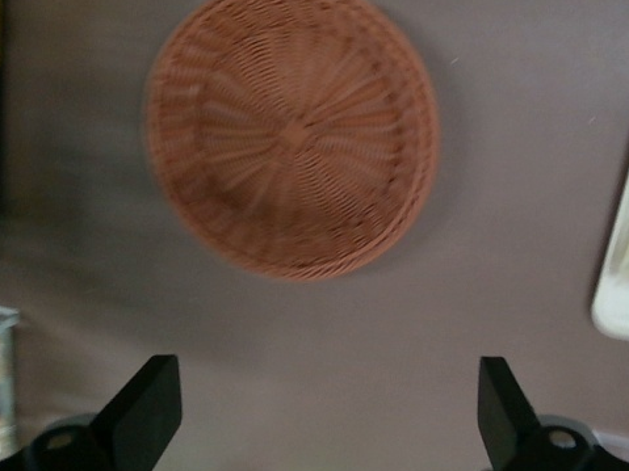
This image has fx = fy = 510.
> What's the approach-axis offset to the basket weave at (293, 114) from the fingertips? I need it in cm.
38.3 centimetres
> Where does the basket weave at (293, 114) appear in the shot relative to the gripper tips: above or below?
Above
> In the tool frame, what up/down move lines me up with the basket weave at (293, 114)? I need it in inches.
Up: 3.1 inches
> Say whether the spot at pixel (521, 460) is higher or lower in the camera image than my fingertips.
Lower
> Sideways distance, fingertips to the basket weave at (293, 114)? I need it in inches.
Left: 2.6 inches
